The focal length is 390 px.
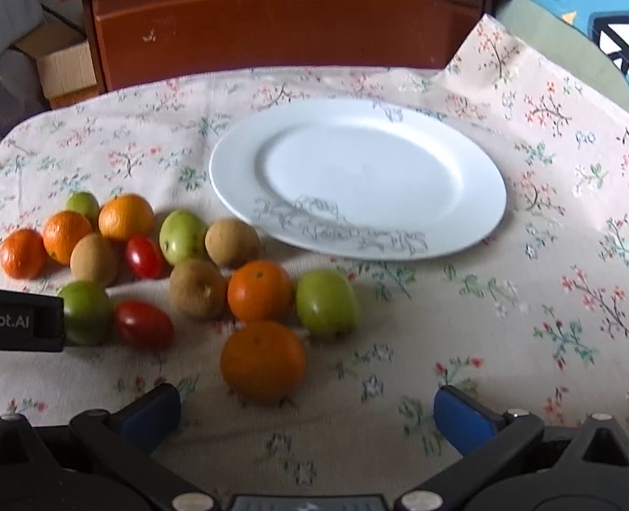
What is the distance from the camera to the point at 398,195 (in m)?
0.249

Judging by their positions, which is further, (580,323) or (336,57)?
(336,57)

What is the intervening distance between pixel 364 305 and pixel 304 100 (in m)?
0.240

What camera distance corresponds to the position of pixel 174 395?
122 millimetres

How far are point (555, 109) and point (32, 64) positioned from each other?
2.188 feet

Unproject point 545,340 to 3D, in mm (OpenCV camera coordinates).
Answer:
(119, 41, 172)

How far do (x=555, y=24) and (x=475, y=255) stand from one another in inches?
10.90

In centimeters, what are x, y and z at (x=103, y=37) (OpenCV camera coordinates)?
(-22.3, -24.3, 32.8)

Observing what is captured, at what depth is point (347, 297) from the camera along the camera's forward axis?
16.2 centimetres

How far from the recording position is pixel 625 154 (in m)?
0.225

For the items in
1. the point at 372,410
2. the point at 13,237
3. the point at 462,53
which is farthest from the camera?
the point at 462,53

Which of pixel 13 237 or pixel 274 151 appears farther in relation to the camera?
pixel 274 151

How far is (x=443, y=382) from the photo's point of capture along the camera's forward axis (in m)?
0.155

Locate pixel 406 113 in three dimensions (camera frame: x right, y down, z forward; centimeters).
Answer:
(8.0, -12.6, 32.1)

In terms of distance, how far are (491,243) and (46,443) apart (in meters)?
0.235

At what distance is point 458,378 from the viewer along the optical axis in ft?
0.515

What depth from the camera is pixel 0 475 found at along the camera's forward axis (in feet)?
0.151

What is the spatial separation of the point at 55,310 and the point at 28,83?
54.5 cm

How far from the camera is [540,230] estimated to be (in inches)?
9.05

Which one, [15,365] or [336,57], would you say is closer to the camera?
[15,365]

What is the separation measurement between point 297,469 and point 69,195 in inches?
10.02

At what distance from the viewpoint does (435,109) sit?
1.203ft

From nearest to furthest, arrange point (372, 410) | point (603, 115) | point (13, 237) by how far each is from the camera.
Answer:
point (372, 410), point (13, 237), point (603, 115)
